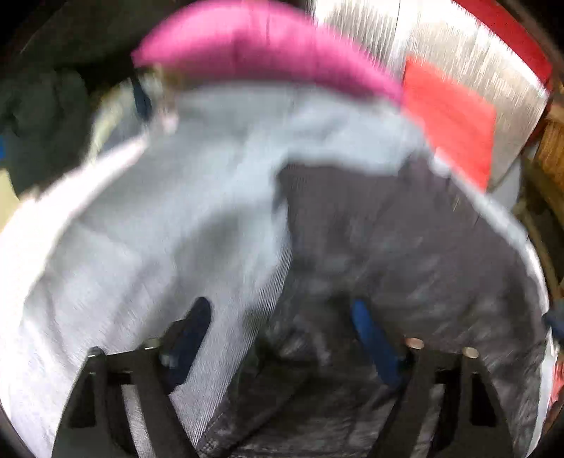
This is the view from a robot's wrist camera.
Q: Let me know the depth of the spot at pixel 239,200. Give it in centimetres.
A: Approx. 20.3 centimetres
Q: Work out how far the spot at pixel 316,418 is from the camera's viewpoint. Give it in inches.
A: Approx. 3.7 inches
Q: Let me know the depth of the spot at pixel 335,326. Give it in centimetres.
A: Approx. 11.4 centimetres
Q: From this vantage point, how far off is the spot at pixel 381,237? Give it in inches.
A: Approx. 6.0 inches
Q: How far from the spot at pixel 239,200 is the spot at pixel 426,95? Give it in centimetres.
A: Approx. 66.6 centimetres
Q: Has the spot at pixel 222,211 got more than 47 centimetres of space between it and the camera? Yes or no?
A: No
